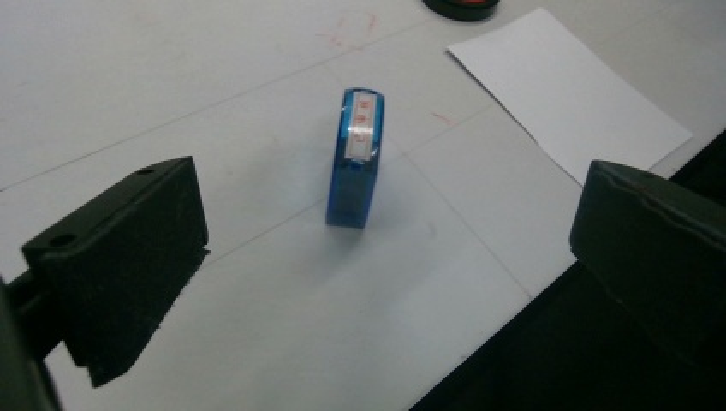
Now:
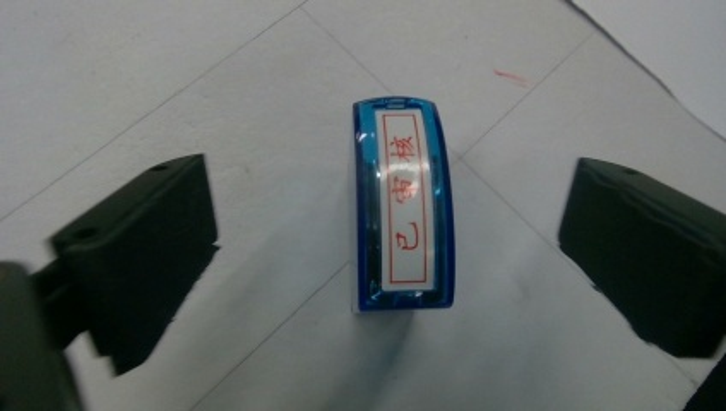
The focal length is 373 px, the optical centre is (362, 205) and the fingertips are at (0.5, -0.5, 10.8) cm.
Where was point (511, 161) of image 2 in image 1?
[435, 161]
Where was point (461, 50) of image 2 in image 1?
[414, 99]
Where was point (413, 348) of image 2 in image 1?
[359, 250]
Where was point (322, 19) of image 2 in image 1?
[335, 71]
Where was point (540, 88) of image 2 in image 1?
[458, 126]
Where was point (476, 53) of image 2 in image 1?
[423, 102]
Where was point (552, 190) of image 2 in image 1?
[458, 180]
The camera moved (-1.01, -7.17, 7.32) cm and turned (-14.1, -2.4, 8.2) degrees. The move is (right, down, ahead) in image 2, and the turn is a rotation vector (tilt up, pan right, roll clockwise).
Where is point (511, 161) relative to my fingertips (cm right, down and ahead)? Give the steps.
Same point in image 1: (435, 161)
Lens distortion: small
Without the rotation = (435, 161) rotated by (14.1, 2.4, -8.2) degrees = (442, 50)
Disparity in y = 50 - 161 = -111 px
Pixels from centre = 50 - 205 = -155 px
Depth = (focal length · move down - pixels from centre · move ahead) / disparity = (373 · (-7.17) - (-155) · 7.32) / (-111) = (-2674.41 - (-1134.6)) / (-111) = -1539.81 / (-111) = 13.9 cm
Right of the camera = (x - centre x) · depth / focal length = (511 - 362) · 13.9 / 373 = 5.6 cm
Down from the camera = (y - centre y) · depth / focal length = (161 - 205) · 13.9 / 373 = -1.6 cm
From the fingertips = (right, down, depth) - fingertips = (5.6, -1.6, 13.9) - (0.5, -0.5, 10.8) = (5.1, -1.1, 3.1) cm
Is that point where the fingertips would close? no
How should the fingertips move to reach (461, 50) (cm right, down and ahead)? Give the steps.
Same point in image 1: (414, 99)
Lens distortion: small
Without the rotation = (414, 99) rotated by (14.1, 2.4, -8.2) degrees = (412, -20)
Disparity in y = -20 - 50 = -70 px
Pixels from centre = -20 - 205 = -225 px
Depth = (focal length · move down - pixels from centre · move ahead) / disparity = (373 · (-7.17) - (-225) · 7.32) / (-70) = (-2674.41 - (-1647)) / (-70) = -1027.41 / (-70) = 14.7 cm
Right of the camera = (x - centre x) · depth / focal length = (461 - 362) · 14.7 / 373 = 3.9 cm
Down from the camera = (y - centre y) · depth / focal length = (50 - 205) · 14.7 / 373 = -6.1 cm
From the fingertips = (right, down, depth) - fingertips = (3.9, -6.1, 14.7) - (0.5, -0.5, 10.8) = (3.4, -5.6, 3.9) cm
Is that point where the fingertips would close? no
